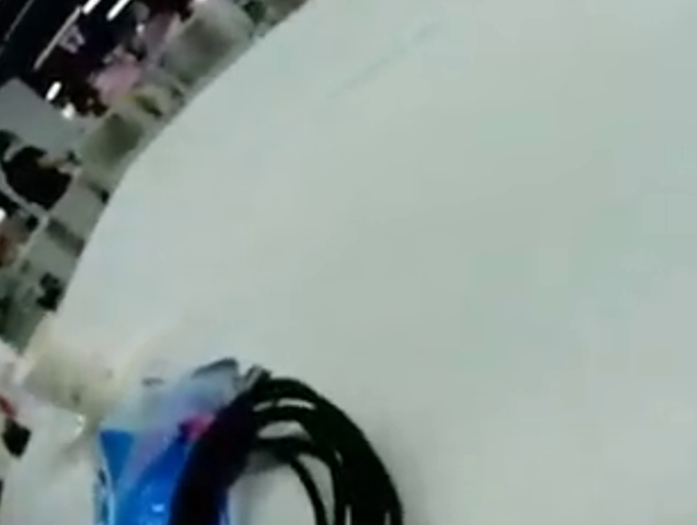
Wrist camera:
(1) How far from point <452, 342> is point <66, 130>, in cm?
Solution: It comes to 464.1 cm.
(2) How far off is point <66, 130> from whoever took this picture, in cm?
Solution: Maybe 377.8 cm.
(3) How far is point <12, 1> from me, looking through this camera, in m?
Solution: Depth: 3.050 m.
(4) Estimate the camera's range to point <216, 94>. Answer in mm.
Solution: Somewhere near 822 mm.
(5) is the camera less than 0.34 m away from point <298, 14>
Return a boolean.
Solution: False
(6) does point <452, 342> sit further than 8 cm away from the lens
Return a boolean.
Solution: True
